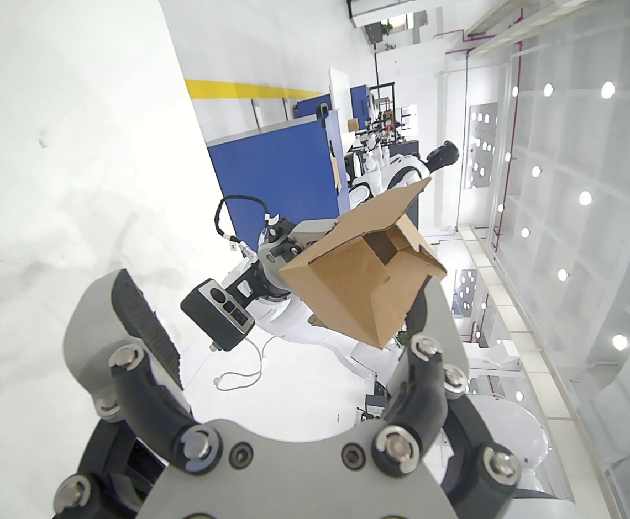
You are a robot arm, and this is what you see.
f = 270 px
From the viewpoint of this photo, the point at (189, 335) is 465mm away.
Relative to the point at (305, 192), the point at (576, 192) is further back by 4003mm.
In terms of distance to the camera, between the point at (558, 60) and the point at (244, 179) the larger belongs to the point at (558, 60).
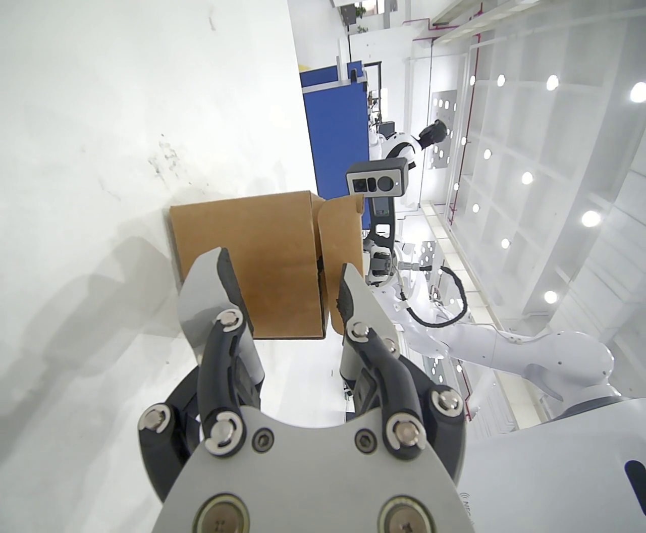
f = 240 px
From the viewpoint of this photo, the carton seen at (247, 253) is 134mm away.
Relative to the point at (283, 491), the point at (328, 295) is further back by 97mm.
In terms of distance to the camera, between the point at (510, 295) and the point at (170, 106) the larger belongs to the point at (510, 295).
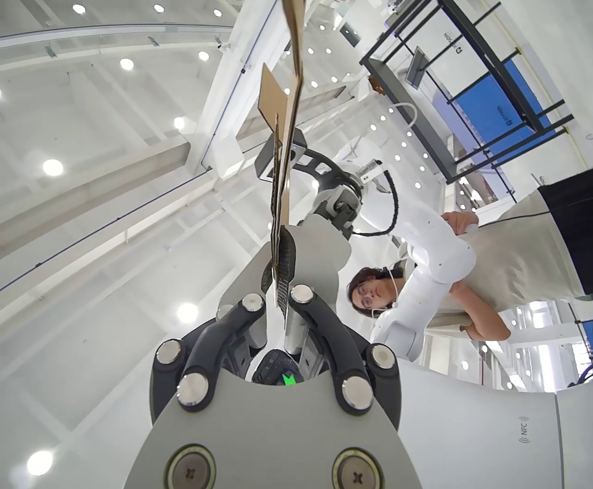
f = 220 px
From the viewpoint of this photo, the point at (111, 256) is 2923mm away.
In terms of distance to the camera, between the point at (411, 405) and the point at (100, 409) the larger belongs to the point at (100, 409).
